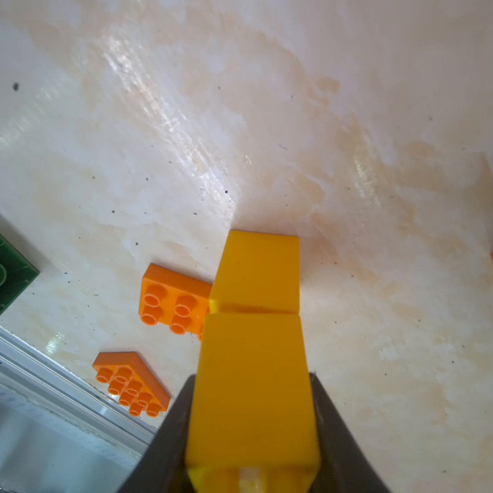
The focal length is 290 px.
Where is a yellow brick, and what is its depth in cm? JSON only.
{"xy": [256, 285], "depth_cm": 10.6}
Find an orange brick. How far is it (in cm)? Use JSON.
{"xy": [120, 368], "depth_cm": 20.2}
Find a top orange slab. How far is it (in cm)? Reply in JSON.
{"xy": [174, 299], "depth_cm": 14.9}
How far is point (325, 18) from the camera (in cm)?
8.4
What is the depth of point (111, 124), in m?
0.110
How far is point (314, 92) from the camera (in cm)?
9.5
